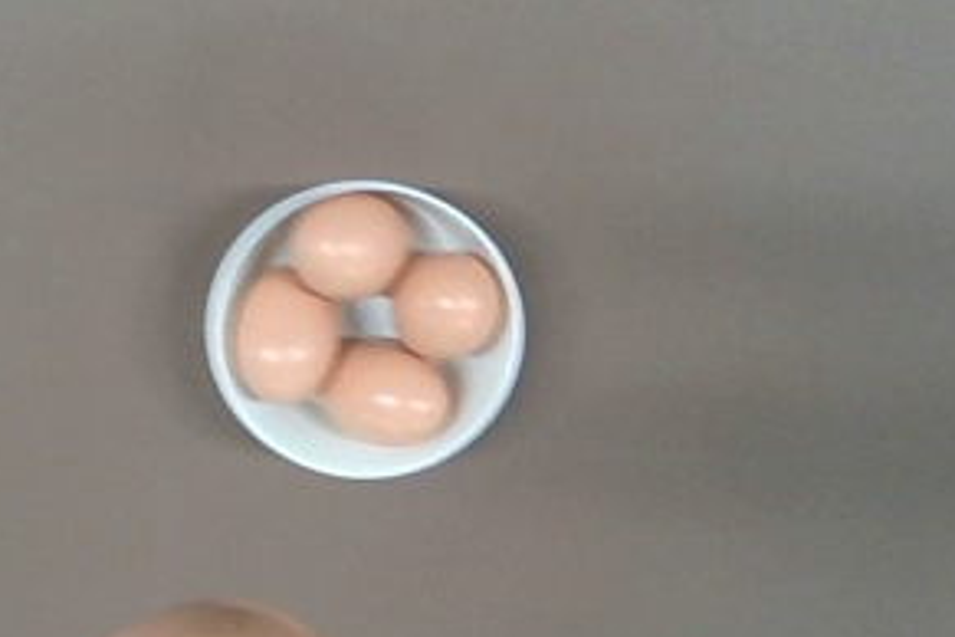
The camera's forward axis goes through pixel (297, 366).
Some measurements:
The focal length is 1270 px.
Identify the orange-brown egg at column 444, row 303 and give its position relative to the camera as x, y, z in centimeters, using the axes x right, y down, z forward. [5.5, -2.4, 47.8]
